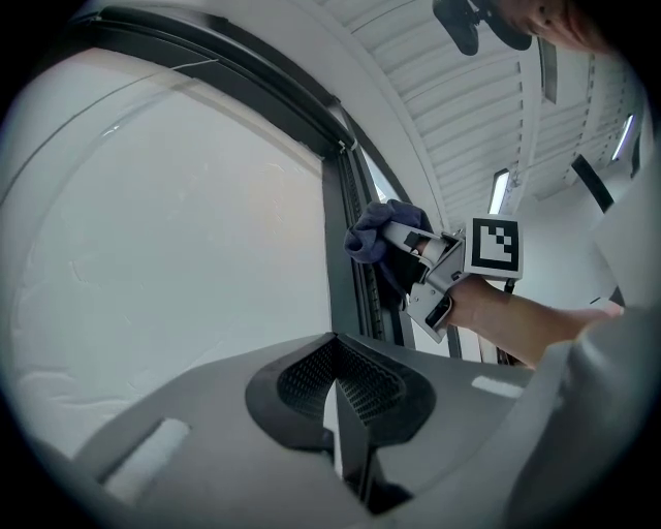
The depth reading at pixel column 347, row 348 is 90 millimeters.
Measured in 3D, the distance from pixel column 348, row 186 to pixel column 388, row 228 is 168 millimeters.
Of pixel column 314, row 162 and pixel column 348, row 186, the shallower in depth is pixel column 348, row 186.
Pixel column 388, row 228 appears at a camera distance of 204 millimeters.
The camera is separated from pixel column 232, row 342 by 133 millimeters.
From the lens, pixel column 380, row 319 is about 201 millimeters away.
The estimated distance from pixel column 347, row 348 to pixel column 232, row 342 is 123 millimeters.
